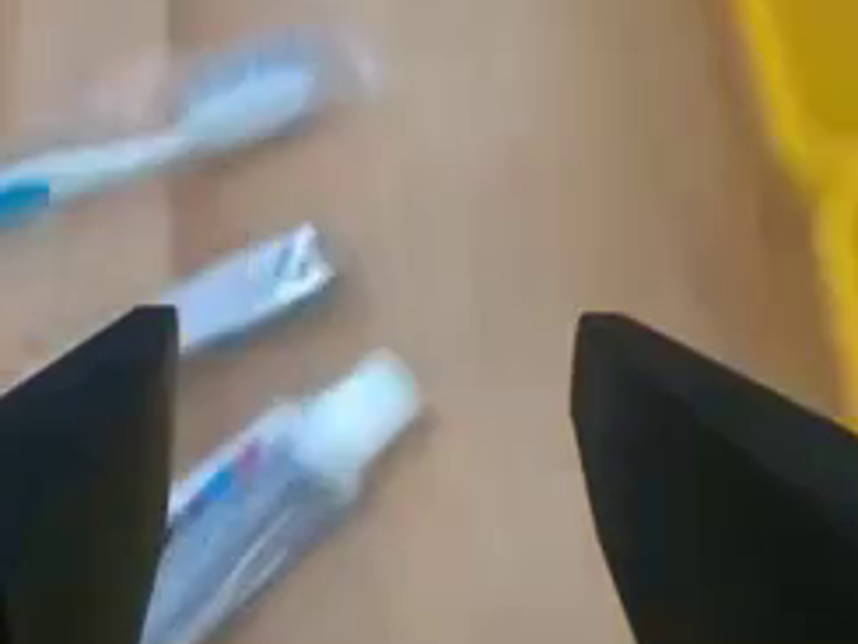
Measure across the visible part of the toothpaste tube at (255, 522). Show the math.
Physical size ≈ 2.7 cm
Endpoints: (201, 463), (291, 561)
Apparent size = √((291 − 201)² + (561 − 463)²) = 133 px
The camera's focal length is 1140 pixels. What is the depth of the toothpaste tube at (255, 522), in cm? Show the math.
Distance from the camera = focal length × physical size / apparent size = 1140 × 2.7 / 133 = 23.1 cm
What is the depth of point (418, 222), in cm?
26.4
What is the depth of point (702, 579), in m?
0.081
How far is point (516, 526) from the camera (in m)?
0.231
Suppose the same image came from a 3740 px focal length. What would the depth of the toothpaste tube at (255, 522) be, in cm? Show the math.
Distance from the camera = focal length × physical size / apparent size = 3740 × 2.7 / 133 = 75.9 cm
